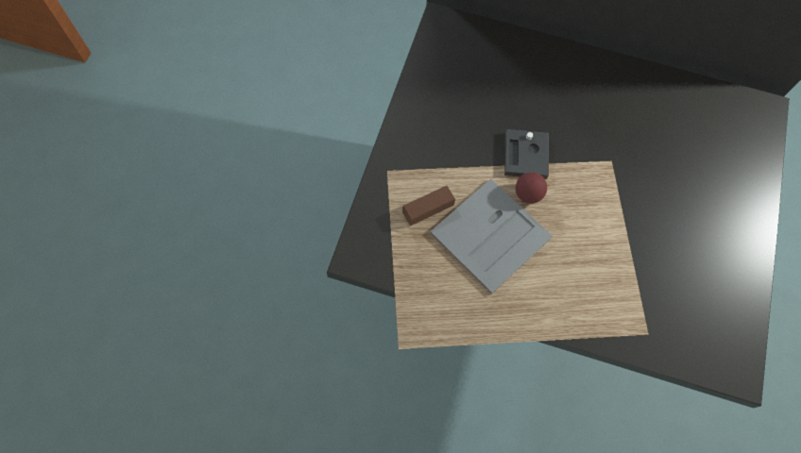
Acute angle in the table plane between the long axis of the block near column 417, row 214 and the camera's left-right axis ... 28 deg
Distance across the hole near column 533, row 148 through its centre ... 21 millimeters
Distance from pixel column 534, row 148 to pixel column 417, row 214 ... 269 millimeters
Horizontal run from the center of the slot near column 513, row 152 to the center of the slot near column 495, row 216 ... 136 millimeters
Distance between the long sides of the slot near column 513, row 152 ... 17 millimeters
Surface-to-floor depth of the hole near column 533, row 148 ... 6 millimeters
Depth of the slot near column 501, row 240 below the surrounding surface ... 3 millimeters
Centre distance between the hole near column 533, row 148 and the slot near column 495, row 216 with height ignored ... 159 millimeters
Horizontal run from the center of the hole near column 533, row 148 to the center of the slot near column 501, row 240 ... 197 millimeters
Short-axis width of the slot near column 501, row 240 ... 43 millimeters
